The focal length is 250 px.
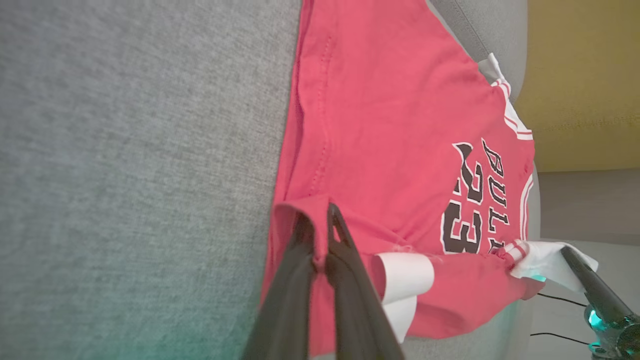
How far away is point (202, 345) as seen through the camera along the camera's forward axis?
0.08 metres

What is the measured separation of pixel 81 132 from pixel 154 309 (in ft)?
0.18

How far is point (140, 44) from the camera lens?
0.07m

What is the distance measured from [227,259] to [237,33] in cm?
8.6

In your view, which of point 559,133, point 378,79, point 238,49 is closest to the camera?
point 238,49

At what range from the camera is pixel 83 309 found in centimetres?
6.3

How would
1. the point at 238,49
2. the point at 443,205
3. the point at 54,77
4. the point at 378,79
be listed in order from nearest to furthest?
the point at 54,77
the point at 238,49
the point at 378,79
the point at 443,205

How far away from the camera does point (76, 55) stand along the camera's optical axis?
0.06 m

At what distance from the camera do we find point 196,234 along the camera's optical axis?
8.1 cm

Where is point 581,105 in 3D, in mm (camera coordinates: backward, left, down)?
(-523, -595, -196)

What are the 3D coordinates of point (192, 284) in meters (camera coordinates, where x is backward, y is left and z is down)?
(-0.080, 0.042, 0.031)

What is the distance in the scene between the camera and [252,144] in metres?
0.10

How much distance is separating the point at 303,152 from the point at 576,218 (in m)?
1.01

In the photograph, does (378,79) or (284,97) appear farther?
(378,79)

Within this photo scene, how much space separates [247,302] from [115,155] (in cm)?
6.6

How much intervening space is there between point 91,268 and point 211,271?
32 millimetres

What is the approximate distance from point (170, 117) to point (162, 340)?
0.232 ft

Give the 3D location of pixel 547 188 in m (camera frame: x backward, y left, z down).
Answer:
(-0.764, -0.737, -0.009)

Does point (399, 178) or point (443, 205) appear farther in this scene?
point (443, 205)

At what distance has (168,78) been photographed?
0.08 meters

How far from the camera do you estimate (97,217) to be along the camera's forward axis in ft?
0.21

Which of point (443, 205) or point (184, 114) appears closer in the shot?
point (184, 114)

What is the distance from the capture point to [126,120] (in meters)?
0.07
